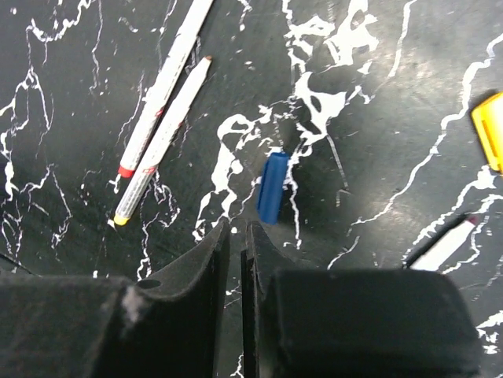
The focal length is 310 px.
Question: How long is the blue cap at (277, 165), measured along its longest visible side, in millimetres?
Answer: 41 mm

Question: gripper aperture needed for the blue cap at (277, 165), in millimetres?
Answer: 13 mm

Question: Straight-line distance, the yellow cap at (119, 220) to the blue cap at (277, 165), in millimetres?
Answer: 120 mm

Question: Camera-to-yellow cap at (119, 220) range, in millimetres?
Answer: 215 mm

